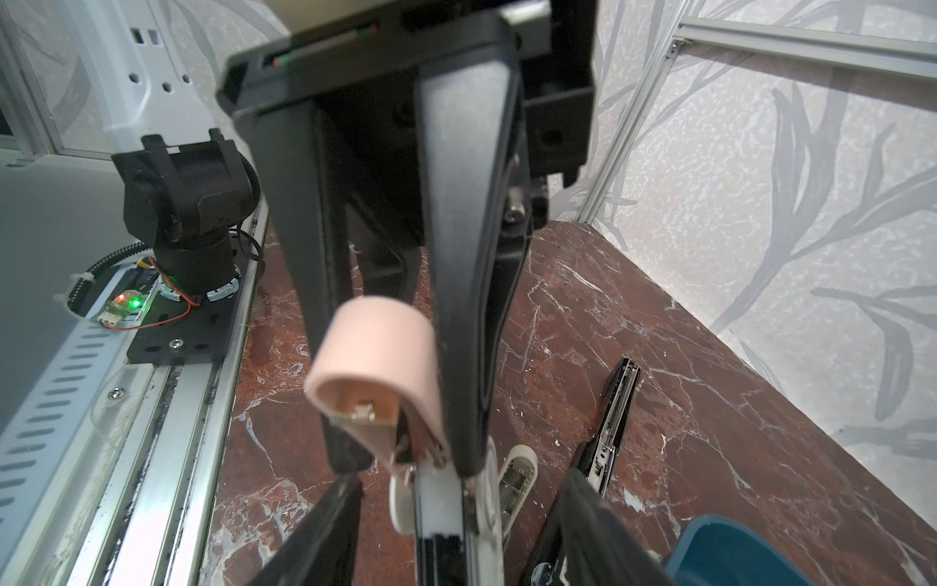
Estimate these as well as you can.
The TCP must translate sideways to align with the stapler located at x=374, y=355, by 13 millimetres left.
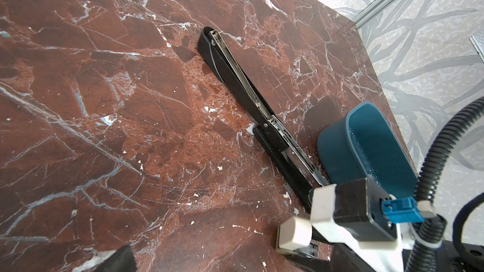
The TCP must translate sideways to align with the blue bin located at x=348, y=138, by 170 millimetres right.
